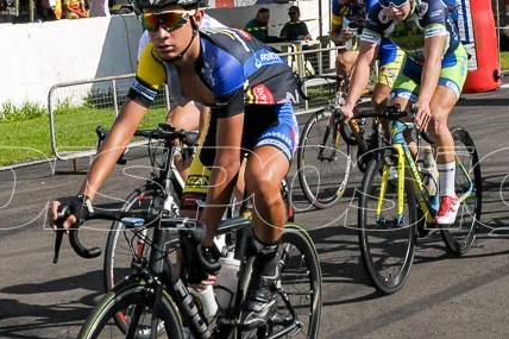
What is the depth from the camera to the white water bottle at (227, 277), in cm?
486.3
